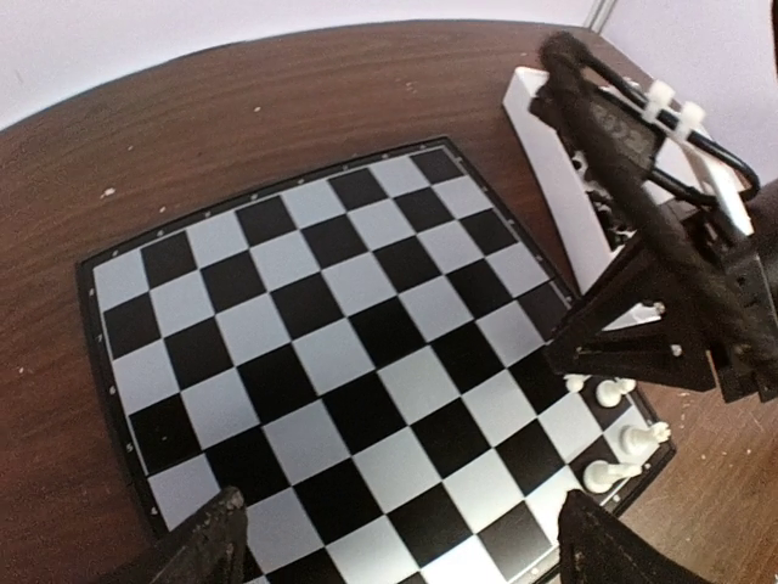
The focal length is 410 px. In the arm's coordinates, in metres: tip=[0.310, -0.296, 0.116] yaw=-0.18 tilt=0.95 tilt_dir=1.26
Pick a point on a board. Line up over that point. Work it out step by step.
Board: at (320, 343)
Going straight down, the gripper lands at: (369, 515)
Offset right in the picture ≈ -0.027 m
Offset up in the picture ≈ 0.082 m
Picture right, in the arm's axes = (cos(yaw), sin(yaw)) = (cos(-0.18), sin(-0.18)) = (0.984, -0.179)
Picture up, in the arm's axes = (-sin(yaw), cos(yaw)) = (0.179, 0.984)
Move = offset right × picture right + offset up × picture up = -0.027 × (0.984, -0.179) + 0.082 × (0.179, 0.984) = (-0.012, 0.086) m
Target = tip + move = (0.310, -0.296) + (-0.012, 0.086) = (0.298, -0.210) m
Length of the move = √((-0.012)² + 0.086²) = 0.087 m
Lined up to begin with (within 0.02 m)? 0.087 ≥ 0.02, so no
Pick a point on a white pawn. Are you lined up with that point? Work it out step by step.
White pawn: at (601, 475)
Going straight down, the gripper lands at: (369, 515)
Offset right in the picture ≈ 0.121 m
Offset up in the picture ≈ 0.014 m
Picture right, in the arm's axes = (cos(yaw), sin(yaw)) = (cos(-0.18), sin(-0.18)) = (0.984, -0.179)
Picture up, in the arm's axes = (-sin(yaw), cos(yaw)) = (0.179, 0.984)
Move = offset right × picture right + offset up × picture up = 0.121 × (0.984, -0.179) + 0.014 × (0.179, 0.984) = (0.122, -0.008) m
Target = tip + move = (0.310, -0.296) + (0.122, -0.008) = (0.432, -0.304) m
Length of the move = √(0.122² + (-0.008)²) = 0.122 m
Lined up (within 0.02 m)? 0.122 ≥ 0.02, so no
